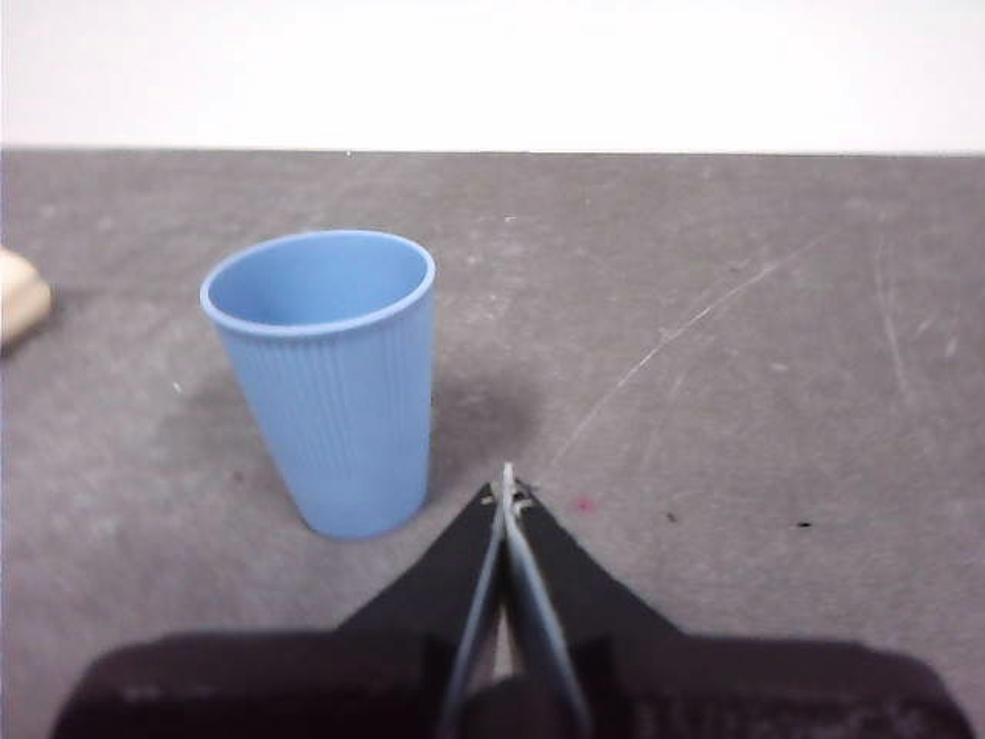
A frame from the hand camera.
Input: Tell me whether the jaws would still fall short of the cup once pushed 17 cm along their axis.
A. No
B. Yes
Output: A
Input: What lateral offset do the fingertips have to make up to be aligned with the cup?
A. left by 5.9 cm
B. right by 5.9 cm
Output: A
